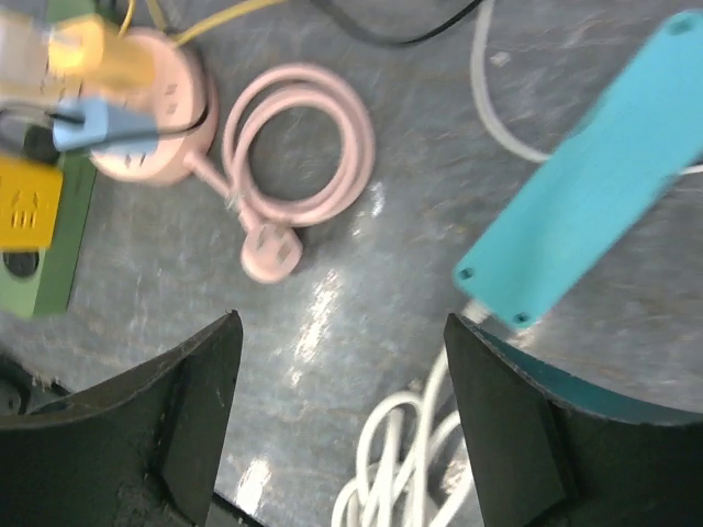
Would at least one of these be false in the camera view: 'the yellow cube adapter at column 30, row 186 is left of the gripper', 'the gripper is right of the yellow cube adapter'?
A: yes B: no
B
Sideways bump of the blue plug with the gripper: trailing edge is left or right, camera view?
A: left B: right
B
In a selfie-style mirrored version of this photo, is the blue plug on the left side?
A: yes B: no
B
